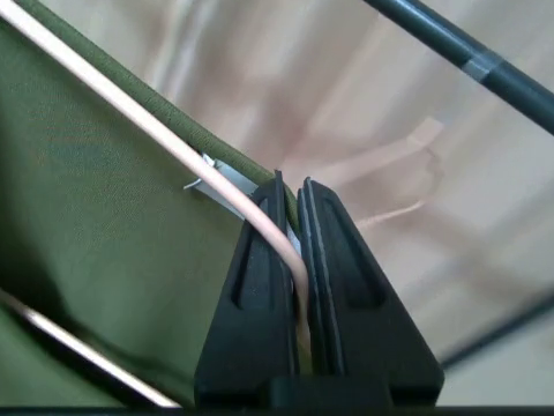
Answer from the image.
point (x=538, y=73) depth from viewpoint: 43.8 cm
point (x=371, y=26) observed depth: 47.4 cm
nearer the camera, point (x=456, y=37) or point (x=384, y=254): Point (x=456, y=37)
lens-to-point (x=448, y=254) distance: 59.4 cm
lens-to-point (x=459, y=325) distance: 64.9 cm
depth reading for point (x=272, y=147): 61.6 cm
